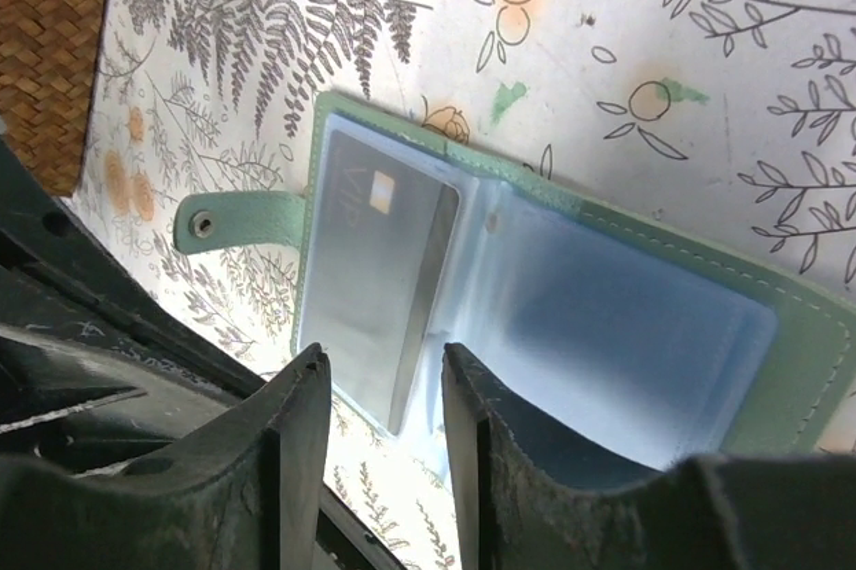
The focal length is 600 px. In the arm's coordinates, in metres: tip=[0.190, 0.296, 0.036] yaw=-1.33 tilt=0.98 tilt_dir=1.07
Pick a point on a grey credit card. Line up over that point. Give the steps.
Grey credit card: at (385, 208)
Going straight down, the gripper lands at: (458, 330)
Offset right in the picture ≈ -0.027 m
Offset up in the picture ≈ 0.031 m
Picture right, in the arm's axes = (cos(yaw), sin(yaw)) = (cos(-1.33), sin(-1.33)) = (0.238, -0.971)
Picture up, in the arm's axes = (-sin(yaw), cos(yaw)) = (0.971, 0.238)
Move = offset right × picture right + offset up × picture up = -0.027 × (0.238, -0.971) + 0.031 × (0.971, 0.238) = (0.024, 0.034) m
Target = tip + move = (0.190, 0.296) + (0.024, 0.034) = (0.214, 0.330) m
Length of the move = √(0.024² + 0.034²) = 0.042 m
Lined up before the move (within 0.02 m)? 0.042 ≥ 0.02, so no
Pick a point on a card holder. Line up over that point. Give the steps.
Card holder: at (684, 353)
Going straight down, the gripper lands at: (458, 330)
Offset right in the picture ≈ 0.060 m
Offset up in the picture ≈ 0.010 m (as if seen from straight overhead; perspective puts the point's pixel below the landing spot)
Picture right, in the arm's axes = (cos(yaw), sin(yaw)) = (cos(-1.33), sin(-1.33)) = (0.238, -0.971)
Picture up, in the arm's axes = (-sin(yaw), cos(yaw)) = (0.971, 0.238)
Move = offset right × picture right + offset up × picture up = 0.060 × (0.238, -0.971) + 0.010 × (0.971, 0.238) = (0.024, -0.056) m
Target = tip + move = (0.190, 0.296) + (0.024, -0.056) = (0.214, 0.240) m
Length of the move = √(0.024² + (-0.056)²) = 0.061 m
Lined up before the move (within 0.02 m)? 0.061 ≥ 0.02, so no
